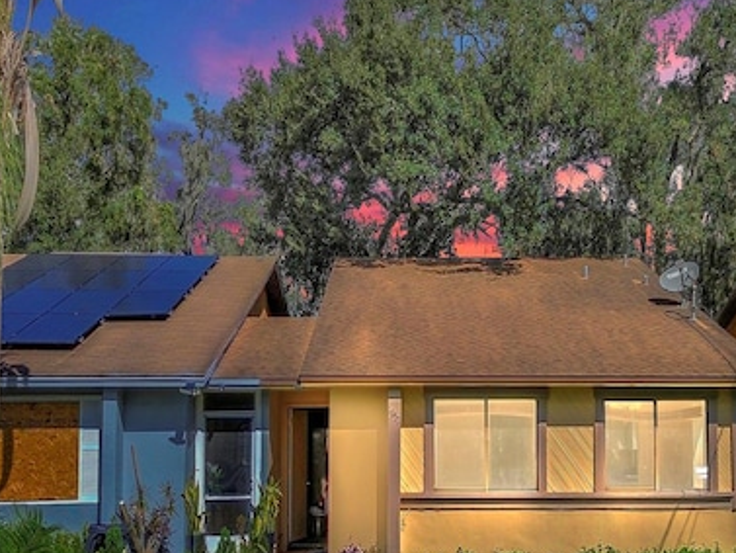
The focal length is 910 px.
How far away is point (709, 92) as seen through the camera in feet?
89.4

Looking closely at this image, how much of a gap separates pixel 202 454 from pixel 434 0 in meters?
13.8

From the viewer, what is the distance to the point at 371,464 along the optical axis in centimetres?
1335

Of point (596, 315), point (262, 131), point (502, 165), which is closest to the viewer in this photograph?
point (596, 315)

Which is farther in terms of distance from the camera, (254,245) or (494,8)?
(254,245)

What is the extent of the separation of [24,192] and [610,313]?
10054mm

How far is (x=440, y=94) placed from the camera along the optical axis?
2102 centimetres

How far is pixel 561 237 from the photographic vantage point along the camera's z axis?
24.8 metres

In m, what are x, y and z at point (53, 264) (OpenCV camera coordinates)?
(-5.98, -0.19, 18.06)

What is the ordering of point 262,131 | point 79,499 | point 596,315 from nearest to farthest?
1. point 79,499
2. point 596,315
3. point 262,131

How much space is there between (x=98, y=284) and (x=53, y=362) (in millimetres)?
3715

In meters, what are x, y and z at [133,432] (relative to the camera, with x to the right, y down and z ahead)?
(-3.29, 2.22, 13.05)

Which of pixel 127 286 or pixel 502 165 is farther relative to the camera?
pixel 502 165

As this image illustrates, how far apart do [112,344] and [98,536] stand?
284 centimetres

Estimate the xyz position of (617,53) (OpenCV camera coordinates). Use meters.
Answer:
(6.49, -5.76, 23.64)

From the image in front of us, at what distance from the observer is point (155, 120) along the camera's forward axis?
102 ft

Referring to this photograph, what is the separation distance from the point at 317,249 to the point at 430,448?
551 inches

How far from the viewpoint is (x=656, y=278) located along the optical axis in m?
17.7

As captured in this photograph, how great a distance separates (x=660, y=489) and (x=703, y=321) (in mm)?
3319

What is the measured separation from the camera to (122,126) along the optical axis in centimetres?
2982

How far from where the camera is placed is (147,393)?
13.1m

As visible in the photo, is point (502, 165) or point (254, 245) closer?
point (502, 165)

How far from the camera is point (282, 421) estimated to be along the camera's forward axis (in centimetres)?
1512
